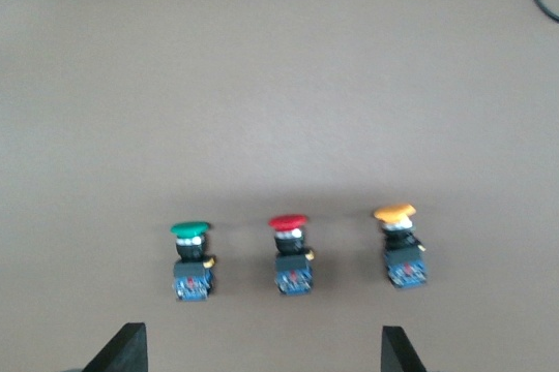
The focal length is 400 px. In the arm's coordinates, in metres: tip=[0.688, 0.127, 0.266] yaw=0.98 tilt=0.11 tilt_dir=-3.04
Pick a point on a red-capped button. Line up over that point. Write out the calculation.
Red-capped button: at (284, 222)
Going straight down, the gripper lands at: (298, 242)
Offset right in the image ≈ -0.013 m
Offset up in the image ≈ 0.020 m
Image right, in the arm's axes = (cos(yaw), sin(yaw)) = (cos(0.98), sin(0.98)) = (0.557, 0.830)
Image up, in the arm's axes = (-sin(yaw), cos(yaw)) = (-0.830, 0.557)
Move = offset right × image right + offset up × image up = -0.013 × (0.557, 0.830) + 0.020 × (-0.830, 0.557) = (-0.024, 0.000) m
Goal = tip + move = (0.688, 0.127) + (-0.024, 0.000) = (0.664, 0.127) m
Distance to move = √((-0.024)² + 0.000²) = 0.024 m
Lined up to begin with (within 0.02 m)? 0.024 ≥ 0.02, so no
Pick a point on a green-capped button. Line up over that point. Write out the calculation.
Green-capped button: at (184, 229)
Going straight down, the gripper lands at: (298, 242)
Offset right in the image ≈ -0.115 m
Offset up in the image ≈ 0.013 m
Image right, in the arm's axes = (cos(yaw), sin(yaw)) = (cos(0.98), sin(0.98)) = (0.557, 0.830)
Image up, in the arm's axes = (-sin(yaw), cos(yaw)) = (-0.830, 0.557)
Move = offset right × image right + offset up × image up = -0.115 × (0.557, 0.830) + 0.013 × (-0.830, 0.557) = (-0.075, -0.088) m
Goal = tip + move = (0.688, 0.127) + (-0.075, -0.088) = (0.613, 0.039) m
Distance to move = √((-0.075)² + (-0.088)²) = 0.116 m
Lined up to begin with (within 0.02 m)? 0.116 ≥ 0.02, so no
